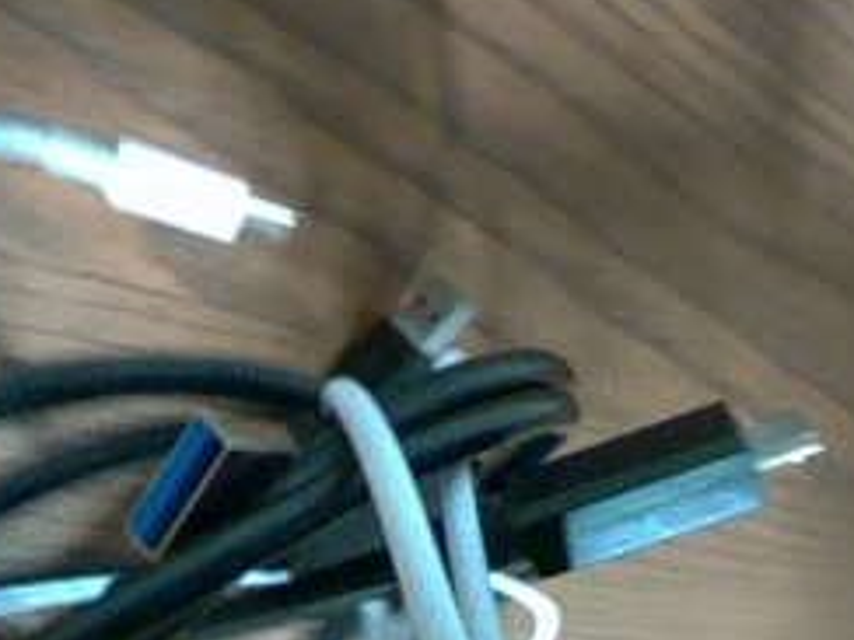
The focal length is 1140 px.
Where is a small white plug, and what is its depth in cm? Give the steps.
Location: (155, 187)
Endpoints: (111, 170), (290, 229)
Apparent size = sqrt((290 - 111)^2 + (229 - 170)^2) = 188 px
Actual size: about 3.1 cm
Distance = focal length * actual size / apparent size = 1140 * 3.1 / 188 = 18.8 cm
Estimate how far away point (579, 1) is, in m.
0.220
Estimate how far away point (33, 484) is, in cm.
18.5
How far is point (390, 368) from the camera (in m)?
0.220
